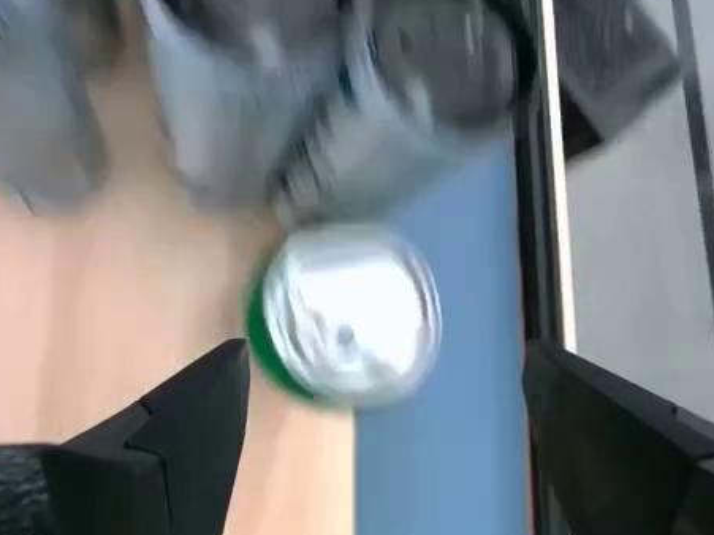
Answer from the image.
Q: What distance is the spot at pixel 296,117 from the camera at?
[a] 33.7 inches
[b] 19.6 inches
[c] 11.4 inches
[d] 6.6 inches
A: [d]
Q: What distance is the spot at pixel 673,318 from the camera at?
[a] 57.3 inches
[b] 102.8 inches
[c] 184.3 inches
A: [a]
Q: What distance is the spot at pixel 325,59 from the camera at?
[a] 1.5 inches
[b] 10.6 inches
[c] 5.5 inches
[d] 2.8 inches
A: [c]
